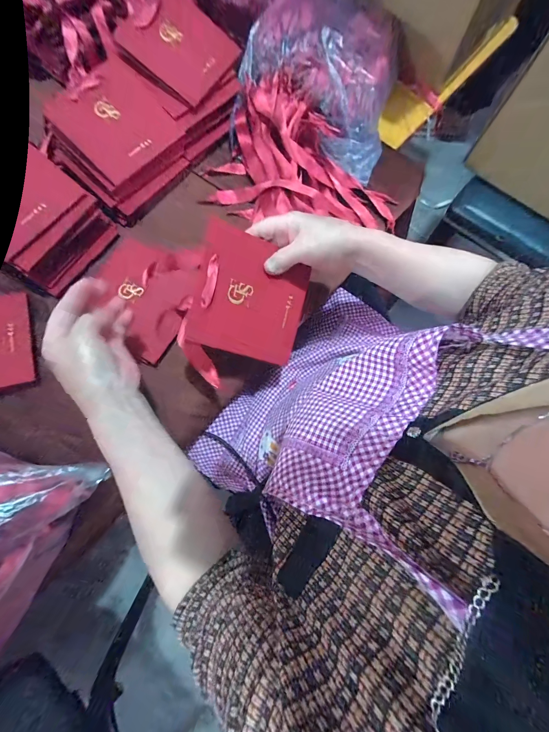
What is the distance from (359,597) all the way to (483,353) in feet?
0.634

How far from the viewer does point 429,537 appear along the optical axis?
0.495 feet

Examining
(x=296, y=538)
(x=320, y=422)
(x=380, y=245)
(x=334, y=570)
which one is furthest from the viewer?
(x=380, y=245)

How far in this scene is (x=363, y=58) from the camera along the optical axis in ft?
1.564

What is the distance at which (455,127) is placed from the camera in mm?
1127

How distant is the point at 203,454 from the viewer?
17.42 inches

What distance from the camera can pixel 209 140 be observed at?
19.24 inches

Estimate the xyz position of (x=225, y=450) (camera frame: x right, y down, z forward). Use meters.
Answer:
(-0.076, 0.130, 0.439)

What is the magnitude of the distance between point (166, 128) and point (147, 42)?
0.452 feet

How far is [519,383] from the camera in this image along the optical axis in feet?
0.594

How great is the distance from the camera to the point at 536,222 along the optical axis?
1.778ft

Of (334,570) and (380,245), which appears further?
(380,245)

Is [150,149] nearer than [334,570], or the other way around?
[334,570]

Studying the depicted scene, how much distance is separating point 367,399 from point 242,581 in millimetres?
188

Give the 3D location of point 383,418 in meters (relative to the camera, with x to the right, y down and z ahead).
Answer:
(0.089, 0.043, 0.236)

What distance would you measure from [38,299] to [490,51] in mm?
1033

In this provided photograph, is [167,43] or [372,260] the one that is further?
[167,43]

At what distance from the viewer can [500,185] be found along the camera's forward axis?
0.554 m

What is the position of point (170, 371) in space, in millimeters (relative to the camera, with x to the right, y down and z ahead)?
(-154, 8, 423)

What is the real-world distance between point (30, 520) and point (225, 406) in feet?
0.824

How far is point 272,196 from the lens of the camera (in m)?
0.453

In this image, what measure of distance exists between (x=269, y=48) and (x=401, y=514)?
2.295ft

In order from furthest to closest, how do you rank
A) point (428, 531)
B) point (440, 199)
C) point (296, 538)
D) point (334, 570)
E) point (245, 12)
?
point (440, 199), point (245, 12), point (296, 538), point (334, 570), point (428, 531)
